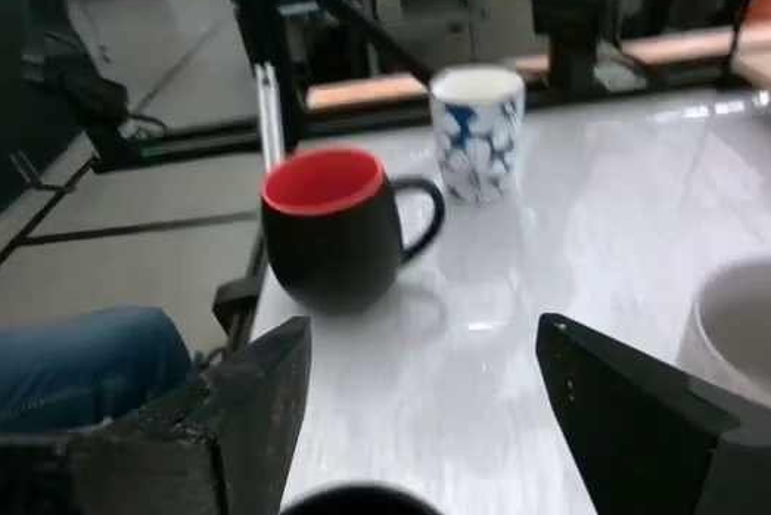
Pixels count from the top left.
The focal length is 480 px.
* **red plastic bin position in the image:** Not found.
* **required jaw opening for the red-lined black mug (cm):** 11.4
